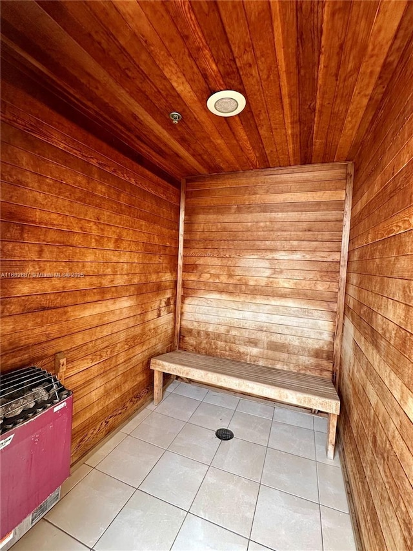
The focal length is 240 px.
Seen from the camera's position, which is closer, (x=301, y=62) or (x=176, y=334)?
(x=301, y=62)

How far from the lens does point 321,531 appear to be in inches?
54.6

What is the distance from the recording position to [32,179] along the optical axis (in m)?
1.36

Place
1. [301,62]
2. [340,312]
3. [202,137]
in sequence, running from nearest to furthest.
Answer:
[301,62] < [202,137] < [340,312]

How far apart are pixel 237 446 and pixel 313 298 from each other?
153cm

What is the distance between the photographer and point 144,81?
1.38 metres

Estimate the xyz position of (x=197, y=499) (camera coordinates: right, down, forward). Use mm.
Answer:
(-60, 1448, 1539)

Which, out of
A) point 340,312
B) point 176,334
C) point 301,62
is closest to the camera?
point 301,62

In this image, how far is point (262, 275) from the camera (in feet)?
8.63

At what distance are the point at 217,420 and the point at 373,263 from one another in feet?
6.42

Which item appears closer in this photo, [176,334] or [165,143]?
[165,143]

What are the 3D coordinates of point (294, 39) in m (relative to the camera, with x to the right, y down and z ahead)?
(0.40, -1.07, 1.08)

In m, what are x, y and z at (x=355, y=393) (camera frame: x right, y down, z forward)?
(1.06, 0.83, 1.69)

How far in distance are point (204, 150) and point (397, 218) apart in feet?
5.45

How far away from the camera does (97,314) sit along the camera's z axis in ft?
6.12

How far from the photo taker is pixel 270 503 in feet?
5.05

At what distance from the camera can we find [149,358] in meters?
2.58

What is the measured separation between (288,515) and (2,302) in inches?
81.6

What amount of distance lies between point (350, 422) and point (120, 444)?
71.4 inches

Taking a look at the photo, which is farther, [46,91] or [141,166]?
[141,166]

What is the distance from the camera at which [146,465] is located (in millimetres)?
1786

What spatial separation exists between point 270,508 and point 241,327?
150 cm

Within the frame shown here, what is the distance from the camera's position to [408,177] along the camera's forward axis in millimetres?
1072
